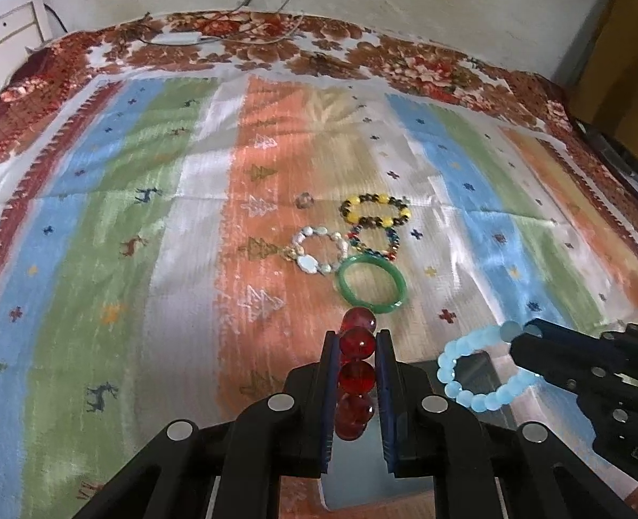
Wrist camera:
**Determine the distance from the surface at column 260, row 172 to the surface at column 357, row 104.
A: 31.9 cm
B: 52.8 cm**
A

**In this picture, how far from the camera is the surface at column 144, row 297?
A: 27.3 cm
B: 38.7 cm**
A

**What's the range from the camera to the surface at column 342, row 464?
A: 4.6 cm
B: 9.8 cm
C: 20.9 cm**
C

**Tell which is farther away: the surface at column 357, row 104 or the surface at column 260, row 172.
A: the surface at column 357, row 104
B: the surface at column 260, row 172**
A

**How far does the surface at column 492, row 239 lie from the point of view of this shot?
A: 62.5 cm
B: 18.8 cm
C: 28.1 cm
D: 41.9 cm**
D

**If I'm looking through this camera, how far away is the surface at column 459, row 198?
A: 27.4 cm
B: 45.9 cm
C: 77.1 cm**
B

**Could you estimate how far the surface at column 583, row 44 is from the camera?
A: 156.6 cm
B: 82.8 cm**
B

